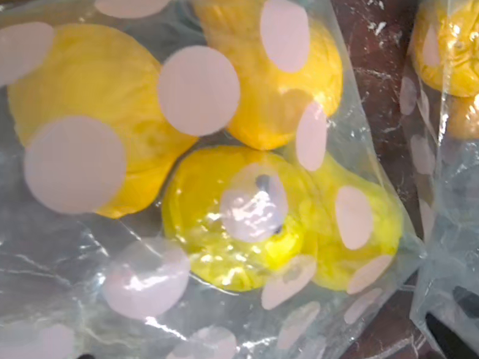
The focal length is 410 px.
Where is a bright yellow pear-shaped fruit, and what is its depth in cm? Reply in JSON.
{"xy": [236, 216], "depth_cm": 13.6}
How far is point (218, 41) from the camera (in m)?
0.13
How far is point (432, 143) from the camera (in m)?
0.28
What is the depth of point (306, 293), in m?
0.18
